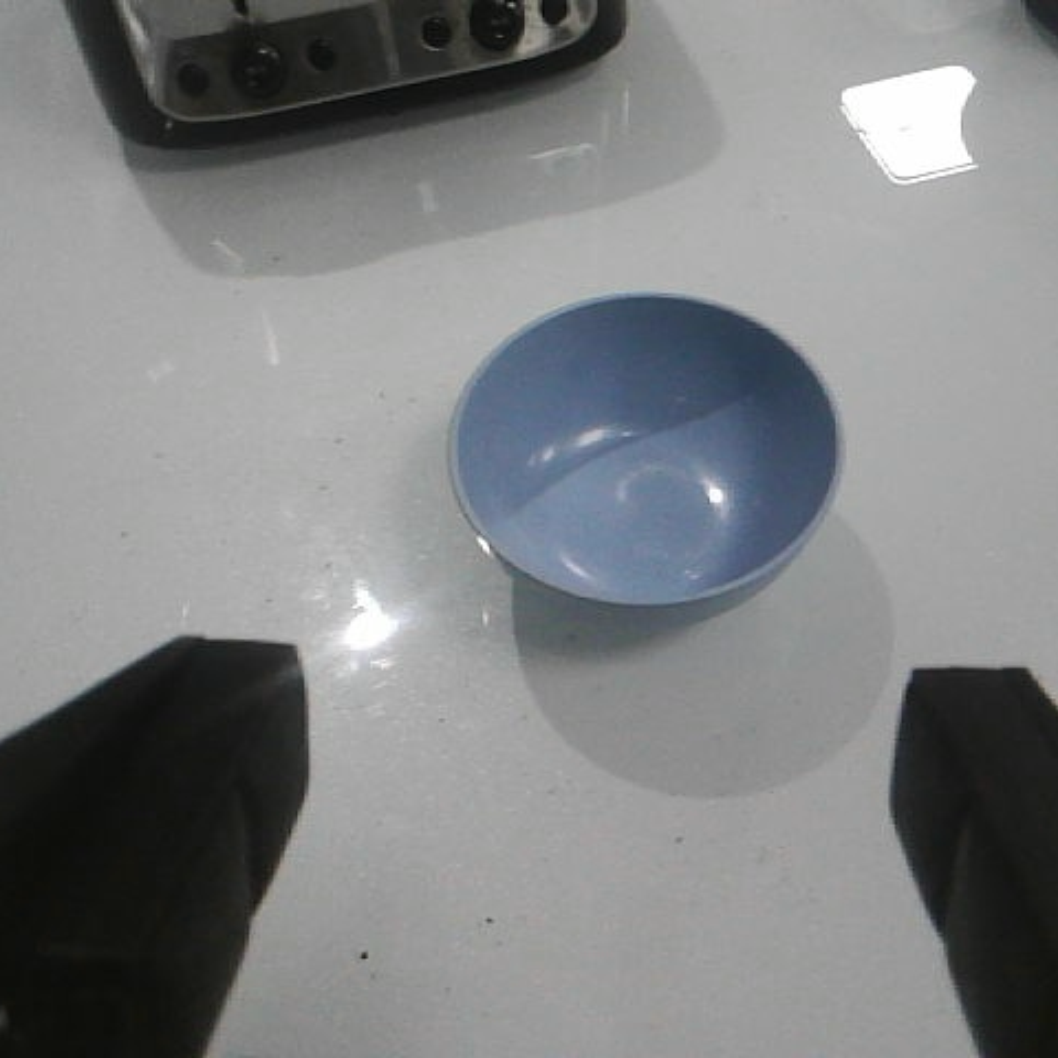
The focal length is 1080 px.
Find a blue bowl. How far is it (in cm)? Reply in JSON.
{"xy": [646, 441], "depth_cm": 42.4}
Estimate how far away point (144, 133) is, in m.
0.528
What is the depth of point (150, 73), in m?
0.500
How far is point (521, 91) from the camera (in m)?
0.577
